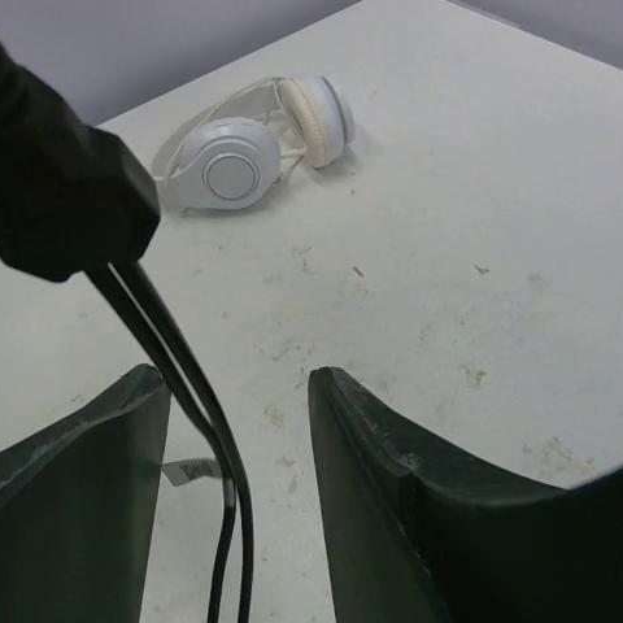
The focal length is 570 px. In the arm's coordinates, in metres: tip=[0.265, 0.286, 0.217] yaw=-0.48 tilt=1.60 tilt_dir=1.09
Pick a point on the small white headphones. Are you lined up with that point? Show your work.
Small white headphones: pixel (222, 169)
Spot straight below the gripper: (318, 598)
Offset right in the picture ≈ -0.050 m
Offset up in the picture ≈ 0.327 m
Picture right, in the arm's axes = (cos(yaw), sin(yaw)) = (cos(-0.48), sin(-0.48)) = (0.887, -0.462)
Picture up, in the arm's axes = (-sin(yaw), cos(yaw)) = (0.462, 0.887)
Move = offset right × picture right + offset up × picture up = -0.050 × (0.887, -0.462) + 0.327 × (0.462, 0.887) = (0.107, 0.313) m
New position = tip + move = (0.265, 0.286) + (0.107, 0.313) = (0.372, 0.599) m
Length of the move = √(0.107² + 0.313²) = 0.331 m
Lined up (within 0.02 m)? 0.331 ≥ 0.02, so no
